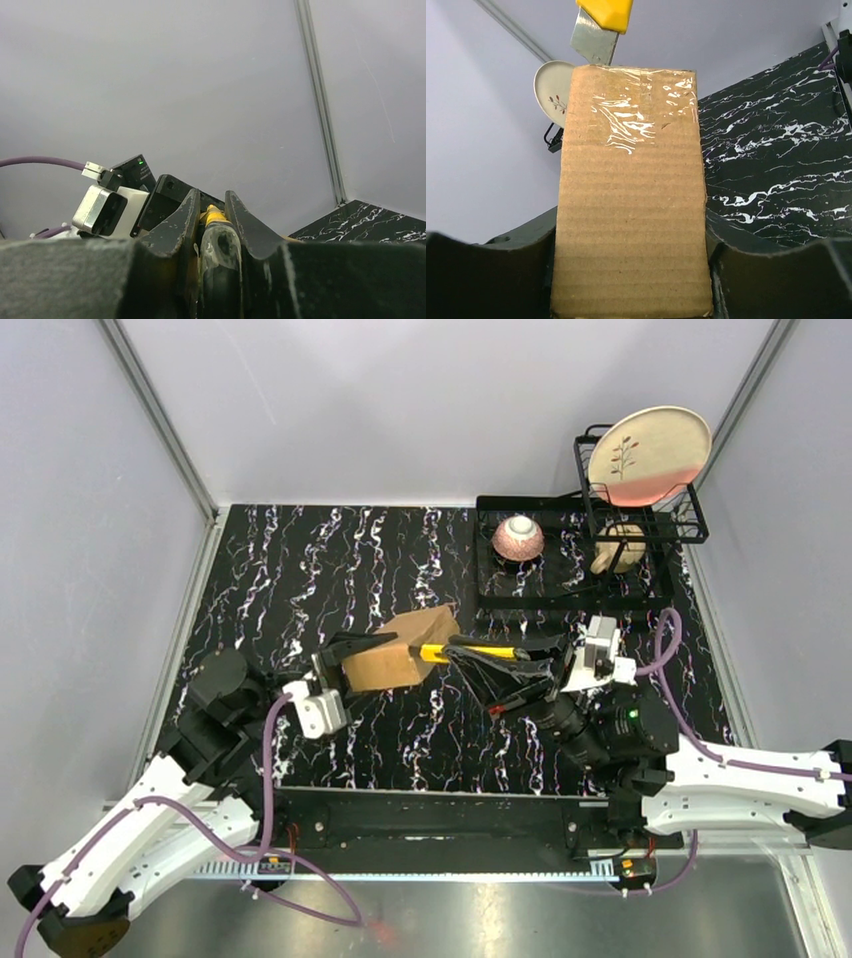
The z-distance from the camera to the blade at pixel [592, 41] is 0.107 meters.
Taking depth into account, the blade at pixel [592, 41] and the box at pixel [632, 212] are 0.072 meters apart.
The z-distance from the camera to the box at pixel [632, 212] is 0.085 meters.
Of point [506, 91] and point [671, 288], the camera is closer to point [671, 288].
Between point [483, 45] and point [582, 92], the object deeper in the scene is point [483, 45].
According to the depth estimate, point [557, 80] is 0.681 meters from the camera.
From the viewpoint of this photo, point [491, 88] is 0.729 meters away.
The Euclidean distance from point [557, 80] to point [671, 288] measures 0.692 meters.
